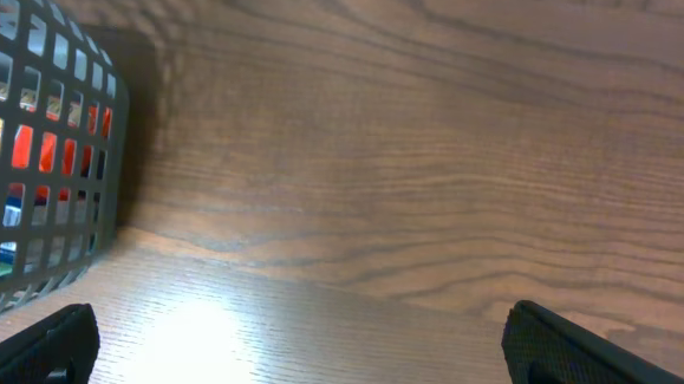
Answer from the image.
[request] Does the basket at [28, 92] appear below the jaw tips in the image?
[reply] No.
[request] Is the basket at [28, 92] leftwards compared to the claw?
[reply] yes
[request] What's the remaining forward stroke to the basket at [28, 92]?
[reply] 0.167 metres forward.
